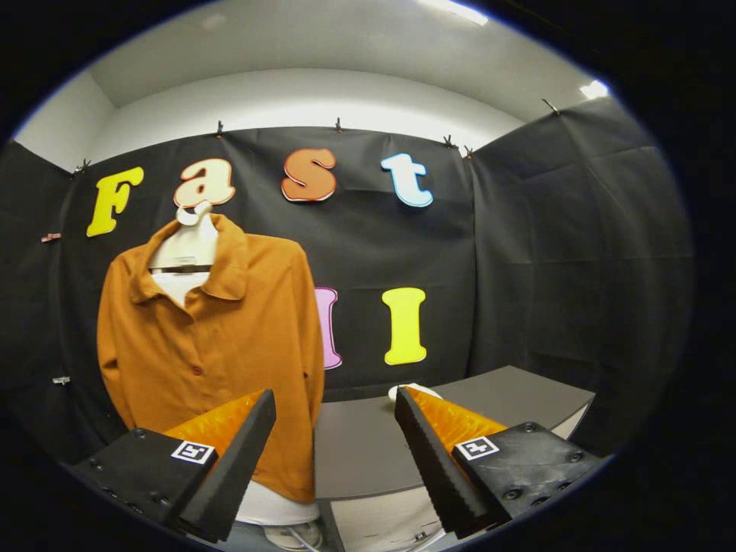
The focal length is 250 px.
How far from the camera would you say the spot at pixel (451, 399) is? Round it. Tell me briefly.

Maybe 0.47 meters.

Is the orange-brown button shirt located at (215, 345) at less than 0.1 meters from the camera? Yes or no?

no

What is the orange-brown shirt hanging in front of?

The shirt is in front of a black cloth backdrop with colourful letters on it.

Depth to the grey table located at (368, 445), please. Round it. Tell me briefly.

0.32 meters, roughly.

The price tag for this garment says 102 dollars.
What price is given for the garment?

The garment's price is 102 dollars.

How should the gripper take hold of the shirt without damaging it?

Grip a fold of the fabric gently and avoid pulling on the buttons.

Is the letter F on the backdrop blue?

No, it's yellow.

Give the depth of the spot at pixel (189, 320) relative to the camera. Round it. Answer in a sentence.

The camera is 0.31 meters from the spot at pixel (189, 320).

